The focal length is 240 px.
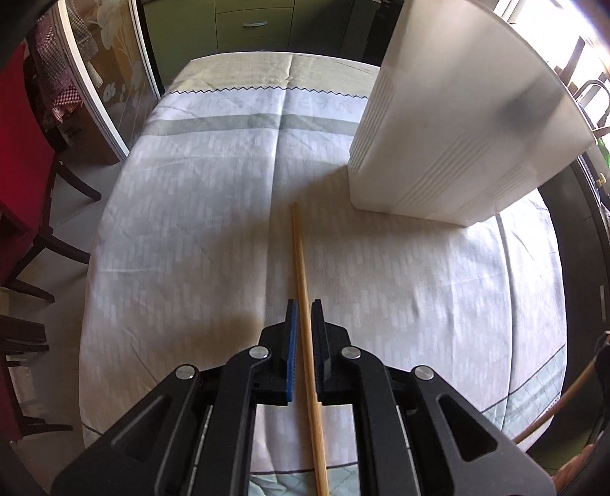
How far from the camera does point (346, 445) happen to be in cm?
11.6

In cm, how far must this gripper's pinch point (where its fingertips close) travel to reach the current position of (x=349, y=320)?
3.6

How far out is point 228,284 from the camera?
144mm

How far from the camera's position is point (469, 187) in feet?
0.401

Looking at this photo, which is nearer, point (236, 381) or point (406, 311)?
point (236, 381)

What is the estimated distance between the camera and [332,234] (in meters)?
0.163

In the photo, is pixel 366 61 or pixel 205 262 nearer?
pixel 205 262

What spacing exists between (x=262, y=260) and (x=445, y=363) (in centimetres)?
16.0

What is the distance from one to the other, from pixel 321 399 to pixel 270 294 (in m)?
0.085

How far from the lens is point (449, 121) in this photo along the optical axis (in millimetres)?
79

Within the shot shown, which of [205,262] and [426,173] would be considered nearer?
[426,173]

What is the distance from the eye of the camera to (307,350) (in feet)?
0.443

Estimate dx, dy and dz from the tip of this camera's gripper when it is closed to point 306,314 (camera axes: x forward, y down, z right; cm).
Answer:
(1.1, 0.5, 0.2)

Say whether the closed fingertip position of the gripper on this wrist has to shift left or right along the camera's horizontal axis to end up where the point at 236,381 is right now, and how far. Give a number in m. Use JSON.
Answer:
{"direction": "left", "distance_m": 0.020}

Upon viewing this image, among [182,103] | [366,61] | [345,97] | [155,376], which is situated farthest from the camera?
[366,61]

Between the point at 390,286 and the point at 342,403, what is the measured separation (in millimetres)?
104

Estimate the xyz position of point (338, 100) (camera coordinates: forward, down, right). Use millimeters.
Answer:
(217, -163, 38)

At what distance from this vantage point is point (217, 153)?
0.575ft

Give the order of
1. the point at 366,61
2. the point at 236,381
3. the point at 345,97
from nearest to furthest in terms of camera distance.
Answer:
the point at 236,381 → the point at 345,97 → the point at 366,61

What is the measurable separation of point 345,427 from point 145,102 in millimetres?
1413

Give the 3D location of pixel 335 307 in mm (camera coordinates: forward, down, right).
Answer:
(147, 37, 21)

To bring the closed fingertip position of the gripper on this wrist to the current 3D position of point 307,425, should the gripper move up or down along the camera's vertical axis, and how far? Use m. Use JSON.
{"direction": "down", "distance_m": 0.077}

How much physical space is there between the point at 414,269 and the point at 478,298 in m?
0.077

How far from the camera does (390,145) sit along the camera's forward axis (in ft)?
0.344

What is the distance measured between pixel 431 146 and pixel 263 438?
195mm

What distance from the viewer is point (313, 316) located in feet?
0.351

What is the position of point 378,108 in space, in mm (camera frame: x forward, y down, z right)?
(107, -77, 41)
